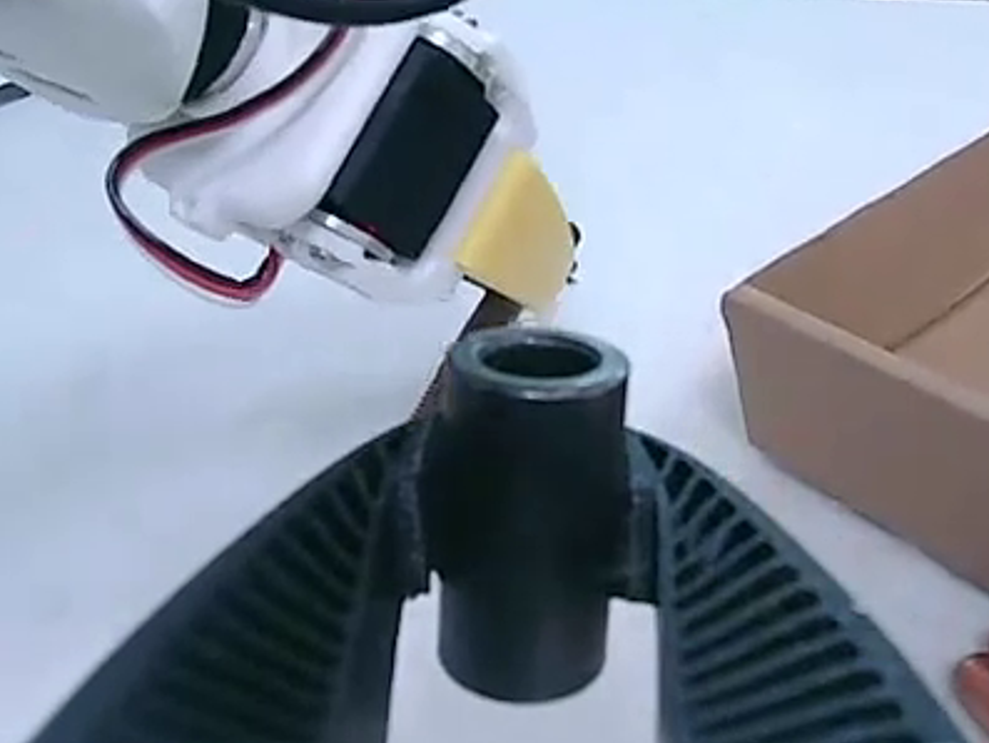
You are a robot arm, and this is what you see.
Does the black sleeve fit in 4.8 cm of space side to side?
Yes
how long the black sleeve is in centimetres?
4.1
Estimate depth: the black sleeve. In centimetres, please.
11.5
